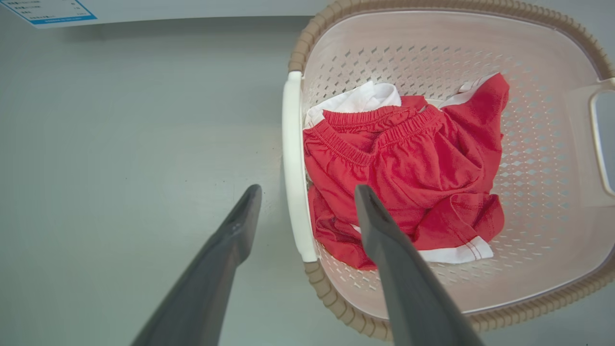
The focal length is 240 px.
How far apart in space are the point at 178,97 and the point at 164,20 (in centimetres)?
9.6

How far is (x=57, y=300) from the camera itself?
0.798 ft

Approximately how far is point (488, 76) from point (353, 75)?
0.149 metres

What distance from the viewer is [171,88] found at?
273 millimetres

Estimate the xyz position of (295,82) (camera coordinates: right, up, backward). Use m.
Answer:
(-0.007, 0.059, -0.137)

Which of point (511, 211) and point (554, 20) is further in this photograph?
point (511, 211)

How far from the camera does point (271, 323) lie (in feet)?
0.881

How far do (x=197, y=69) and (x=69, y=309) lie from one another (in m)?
0.308

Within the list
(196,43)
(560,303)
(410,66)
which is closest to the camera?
(560,303)

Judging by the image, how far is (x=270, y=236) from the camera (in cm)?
27.8

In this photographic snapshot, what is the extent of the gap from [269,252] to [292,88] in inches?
7.83

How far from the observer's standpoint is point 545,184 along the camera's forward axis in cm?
24.1

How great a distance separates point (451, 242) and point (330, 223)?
0.126 meters

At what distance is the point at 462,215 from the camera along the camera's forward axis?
0.793 ft

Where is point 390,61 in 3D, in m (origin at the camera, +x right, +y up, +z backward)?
(0.079, 0.116, -0.222)

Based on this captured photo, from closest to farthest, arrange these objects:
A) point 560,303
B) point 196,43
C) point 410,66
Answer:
point 560,303, point 410,66, point 196,43

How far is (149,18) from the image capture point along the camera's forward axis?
0.786 feet

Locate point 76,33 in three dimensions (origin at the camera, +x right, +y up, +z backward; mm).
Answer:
(-270, 175, -256)

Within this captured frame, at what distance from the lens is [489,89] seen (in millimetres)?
248

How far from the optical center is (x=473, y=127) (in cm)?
26.7

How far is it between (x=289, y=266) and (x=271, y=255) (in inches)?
0.97

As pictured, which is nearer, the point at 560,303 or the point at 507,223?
the point at 560,303
